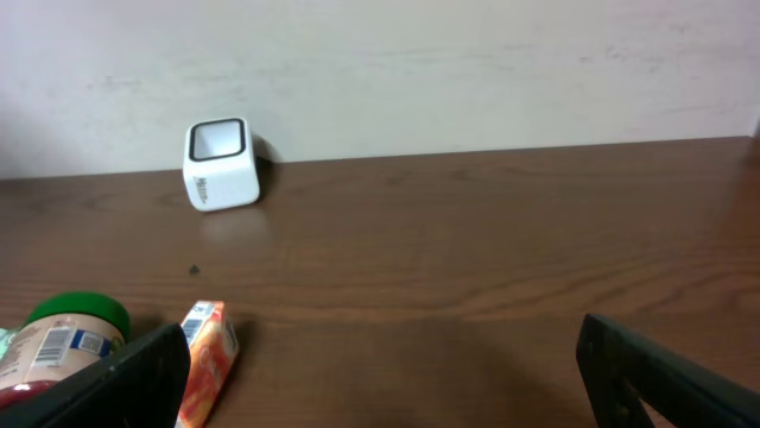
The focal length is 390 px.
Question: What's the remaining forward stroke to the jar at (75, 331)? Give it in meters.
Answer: 0.121 m

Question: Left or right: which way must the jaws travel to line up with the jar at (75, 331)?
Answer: left

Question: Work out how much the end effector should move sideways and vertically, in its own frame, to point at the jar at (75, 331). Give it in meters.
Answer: left 0.197 m; down 0.102 m

